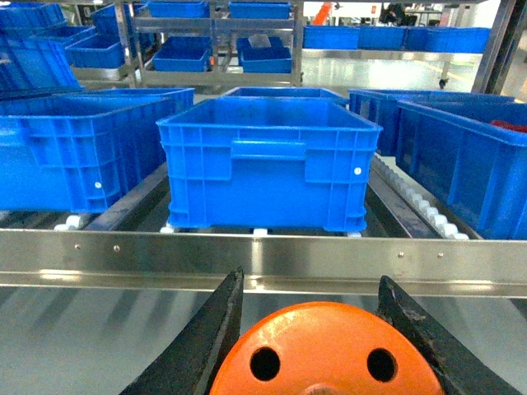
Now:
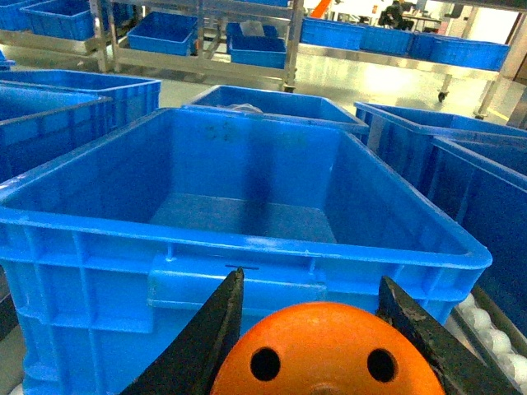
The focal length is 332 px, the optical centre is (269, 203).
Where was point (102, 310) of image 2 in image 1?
[208, 170]
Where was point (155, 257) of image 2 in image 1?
[232, 137]
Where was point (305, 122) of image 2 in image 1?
[304, 99]
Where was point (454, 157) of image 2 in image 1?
[409, 112]
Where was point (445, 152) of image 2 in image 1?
[405, 110]
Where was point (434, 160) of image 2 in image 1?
[400, 117]
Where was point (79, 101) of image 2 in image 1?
[149, 102]
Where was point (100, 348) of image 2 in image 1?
[207, 191]
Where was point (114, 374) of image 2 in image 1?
[212, 209]
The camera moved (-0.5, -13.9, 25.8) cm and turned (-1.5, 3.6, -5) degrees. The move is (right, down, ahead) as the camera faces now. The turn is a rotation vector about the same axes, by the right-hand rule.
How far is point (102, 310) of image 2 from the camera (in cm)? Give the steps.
Match in image 1: (208, 170)
Lens distortion: small
Corrected for the turn = (208, 170) rotated by (1.5, -3.6, 5) degrees = (190, 154)
Disparity in y = 154 - 310 = -156 px
Pixels from centre = 154 - 203 = -49 px
Depth = (focal length × move down - pixels from centre × move ahead) / disparity = (332 × (-13.9) - (-49) × 25.8) / (-156) = (-4614.8 - (-1264.2)) / (-156) = -3350.6 / (-156) = 21.5 cm
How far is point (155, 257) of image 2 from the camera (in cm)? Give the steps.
Match in image 1: (232, 137)
Lens distortion: small
Corrected for the turn = (232, 137) rotated by (1.5, -3.6, 5) degrees = (217, 123)
Disparity in y = 123 - 257 = -134 px
Pixels from centre = 123 - 203 = -80 px
Depth = (focal length × move down - pixels from centre × move ahead) / disparity = (332 × (-13.9) - (-80) × 25.8) / (-134) = (-4614.8 - (-2064)) / (-134) = -2550.8 / (-134) = 19.0 cm
